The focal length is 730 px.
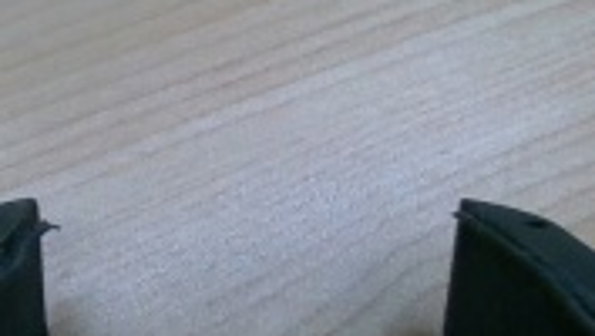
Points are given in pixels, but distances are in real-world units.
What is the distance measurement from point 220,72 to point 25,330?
6.9cm

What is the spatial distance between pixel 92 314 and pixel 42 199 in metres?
0.02

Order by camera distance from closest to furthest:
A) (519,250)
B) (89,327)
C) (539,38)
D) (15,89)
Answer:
(519,250)
(89,327)
(15,89)
(539,38)

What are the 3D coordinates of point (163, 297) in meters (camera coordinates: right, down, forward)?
(-0.021, 0.020, 0.111)

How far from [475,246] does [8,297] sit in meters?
0.06

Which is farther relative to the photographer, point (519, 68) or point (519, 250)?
point (519, 68)

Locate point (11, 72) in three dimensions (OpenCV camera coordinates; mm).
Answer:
(-53, -18, 130)

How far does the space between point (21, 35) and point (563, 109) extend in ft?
0.33

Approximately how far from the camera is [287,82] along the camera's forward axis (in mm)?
137

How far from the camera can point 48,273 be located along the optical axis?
0.11 meters

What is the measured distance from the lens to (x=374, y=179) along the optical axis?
12.8 cm

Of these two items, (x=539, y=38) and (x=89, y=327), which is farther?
(x=539, y=38)

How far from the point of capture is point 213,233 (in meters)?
0.12

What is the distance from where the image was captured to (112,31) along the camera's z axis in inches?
5.45

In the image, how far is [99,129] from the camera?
12.6 cm

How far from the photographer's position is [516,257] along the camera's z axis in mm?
83

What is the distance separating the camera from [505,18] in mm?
153

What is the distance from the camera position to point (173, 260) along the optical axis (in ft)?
0.38

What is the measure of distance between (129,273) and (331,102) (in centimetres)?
4.9

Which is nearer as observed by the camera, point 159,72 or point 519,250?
point 519,250

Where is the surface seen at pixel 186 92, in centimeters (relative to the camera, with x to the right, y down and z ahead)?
(-2.1, -1.4, 13.3)

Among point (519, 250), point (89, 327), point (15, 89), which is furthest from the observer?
point (15, 89)
